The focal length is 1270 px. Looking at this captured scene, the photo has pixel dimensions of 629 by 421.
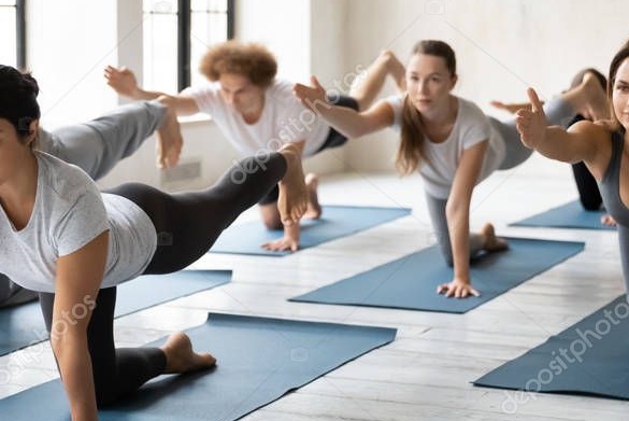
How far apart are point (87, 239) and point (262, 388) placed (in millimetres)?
818

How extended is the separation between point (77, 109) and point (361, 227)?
1504mm

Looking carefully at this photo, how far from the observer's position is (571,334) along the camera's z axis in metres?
3.66

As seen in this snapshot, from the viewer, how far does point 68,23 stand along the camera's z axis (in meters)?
6.04

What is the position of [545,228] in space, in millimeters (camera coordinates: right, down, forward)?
(1038, 81, 5776)

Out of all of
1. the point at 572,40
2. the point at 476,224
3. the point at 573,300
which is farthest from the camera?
the point at 572,40

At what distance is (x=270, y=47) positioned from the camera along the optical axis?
784 cm

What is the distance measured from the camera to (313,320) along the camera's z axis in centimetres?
386

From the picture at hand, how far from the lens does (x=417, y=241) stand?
5.41m

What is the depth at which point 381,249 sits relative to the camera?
5217mm

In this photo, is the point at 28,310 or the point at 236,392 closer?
the point at 236,392

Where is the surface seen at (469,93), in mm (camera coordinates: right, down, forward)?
(970, -736, 8013)

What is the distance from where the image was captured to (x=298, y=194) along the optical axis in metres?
3.59

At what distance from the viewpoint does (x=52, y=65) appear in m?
6.08

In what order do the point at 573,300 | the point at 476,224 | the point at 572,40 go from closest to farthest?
1. the point at 573,300
2. the point at 476,224
3. the point at 572,40

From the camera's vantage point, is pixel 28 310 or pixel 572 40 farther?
pixel 572 40

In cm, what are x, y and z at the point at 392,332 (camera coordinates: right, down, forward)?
(22, 35, 367)

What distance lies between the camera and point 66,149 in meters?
3.72

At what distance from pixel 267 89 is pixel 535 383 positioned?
7.03 ft

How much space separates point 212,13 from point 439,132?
136 inches

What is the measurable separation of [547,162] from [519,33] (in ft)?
2.65

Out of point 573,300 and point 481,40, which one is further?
point 481,40

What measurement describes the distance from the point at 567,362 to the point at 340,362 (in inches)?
23.1
